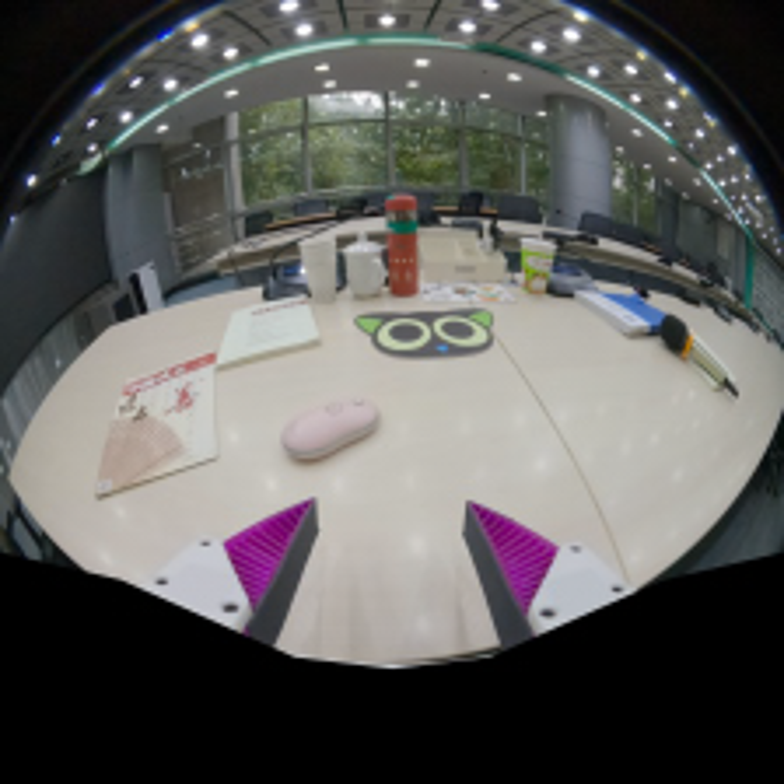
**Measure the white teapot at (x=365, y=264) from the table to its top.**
As it sits, the white teapot at (x=365, y=264) is 123 millimeters tall.

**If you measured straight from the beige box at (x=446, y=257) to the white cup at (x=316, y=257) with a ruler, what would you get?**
In the real scene, the beige box at (x=446, y=257) and the white cup at (x=316, y=257) are separated by 341 millimeters, point to point.

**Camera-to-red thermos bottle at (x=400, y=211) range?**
The z-distance from the camera to the red thermos bottle at (x=400, y=211) is 538 millimeters.

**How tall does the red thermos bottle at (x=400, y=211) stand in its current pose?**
As it sits, the red thermos bottle at (x=400, y=211) is 205 millimeters tall.

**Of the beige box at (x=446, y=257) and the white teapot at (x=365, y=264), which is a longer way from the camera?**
Between the beige box at (x=446, y=257) and the white teapot at (x=365, y=264), the one lying at greater depth is the beige box.

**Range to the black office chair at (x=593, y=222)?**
The black office chair at (x=593, y=222) sits 2688 millimeters from the camera.

